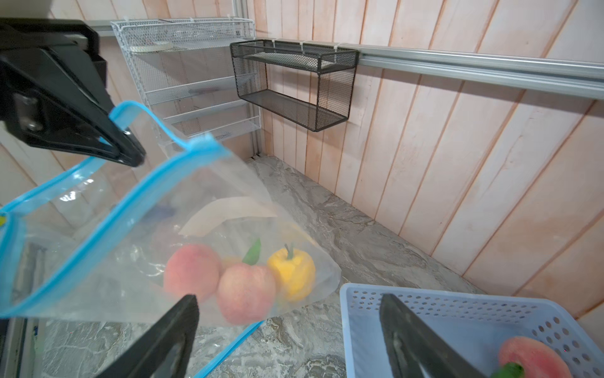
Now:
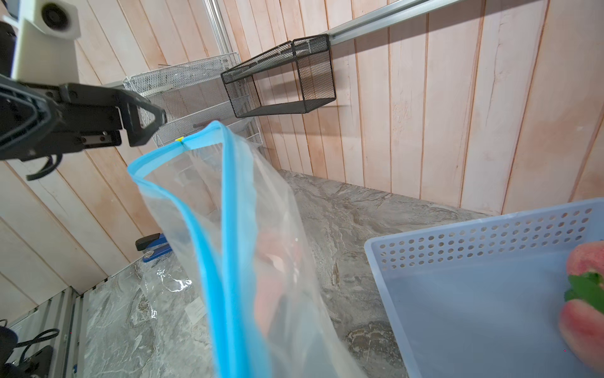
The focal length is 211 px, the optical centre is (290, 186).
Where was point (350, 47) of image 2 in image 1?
[377, 71]
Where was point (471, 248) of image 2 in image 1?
[430, 310]
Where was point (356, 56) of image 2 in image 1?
[380, 81]
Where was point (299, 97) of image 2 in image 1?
[310, 96]
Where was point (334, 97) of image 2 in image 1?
[347, 116]
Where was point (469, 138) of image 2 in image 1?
[461, 204]
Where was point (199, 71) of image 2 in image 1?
[206, 32]
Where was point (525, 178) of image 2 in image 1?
[494, 256]
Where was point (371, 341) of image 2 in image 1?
[325, 373]
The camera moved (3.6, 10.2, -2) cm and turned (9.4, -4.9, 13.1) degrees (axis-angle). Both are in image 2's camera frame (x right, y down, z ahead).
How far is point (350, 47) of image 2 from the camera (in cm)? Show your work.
Same point in image 1: (377, 71)
Lens distortion: small, but non-square pixels can throw off triangulation
Estimated depth ~ 48.7 cm
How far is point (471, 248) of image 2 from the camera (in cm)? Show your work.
Same point in image 1: (430, 310)
Lens distortion: small, but non-square pixels can throw off triangulation
Estimated depth ~ 33.4 cm
